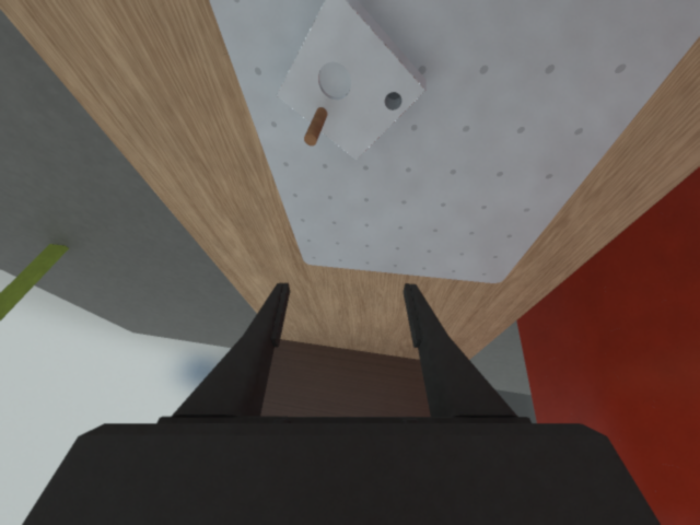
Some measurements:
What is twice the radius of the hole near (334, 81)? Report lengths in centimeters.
3
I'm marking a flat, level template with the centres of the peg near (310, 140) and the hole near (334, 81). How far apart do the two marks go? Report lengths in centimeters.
3
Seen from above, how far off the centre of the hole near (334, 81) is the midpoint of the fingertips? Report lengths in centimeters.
4
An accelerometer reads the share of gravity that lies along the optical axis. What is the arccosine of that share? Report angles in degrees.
56
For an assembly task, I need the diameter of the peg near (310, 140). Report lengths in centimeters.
1
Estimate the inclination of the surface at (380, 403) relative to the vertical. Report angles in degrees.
0
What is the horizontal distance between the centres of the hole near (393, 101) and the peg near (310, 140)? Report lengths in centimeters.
6
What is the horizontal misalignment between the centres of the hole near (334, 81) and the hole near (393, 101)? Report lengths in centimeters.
5
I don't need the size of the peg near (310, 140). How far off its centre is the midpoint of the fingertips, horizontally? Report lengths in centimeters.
5
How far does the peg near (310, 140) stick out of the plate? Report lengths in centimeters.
4
